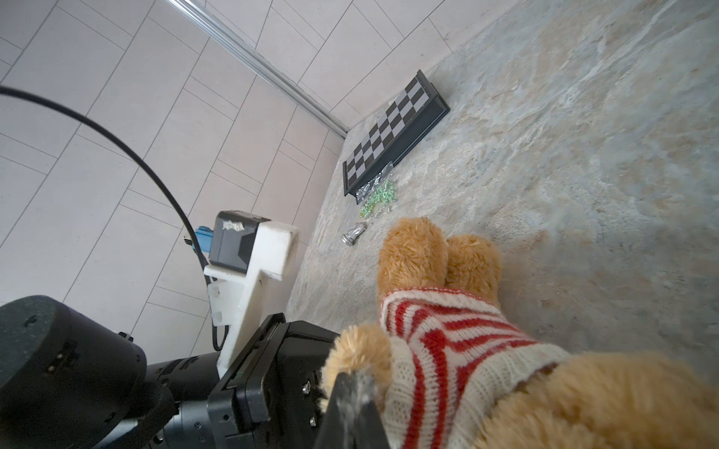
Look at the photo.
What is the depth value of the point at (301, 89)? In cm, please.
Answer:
The camera sees the point at (301, 89) at a depth of 76.9 cm.
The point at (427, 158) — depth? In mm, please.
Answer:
The camera sees the point at (427, 158) at a depth of 438 mm.
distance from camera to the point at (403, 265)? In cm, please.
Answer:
Measured from the camera, the point at (403, 265) is 21.9 cm away.
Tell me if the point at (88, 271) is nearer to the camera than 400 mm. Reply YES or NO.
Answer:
NO
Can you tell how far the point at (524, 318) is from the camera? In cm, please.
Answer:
The estimated depth of the point at (524, 318) from the camera is 23.4 cm.
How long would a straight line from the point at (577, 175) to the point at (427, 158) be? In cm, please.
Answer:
The vector from the point at (577, 175) to the point at (427, 158) has a length of 22.3 cm.
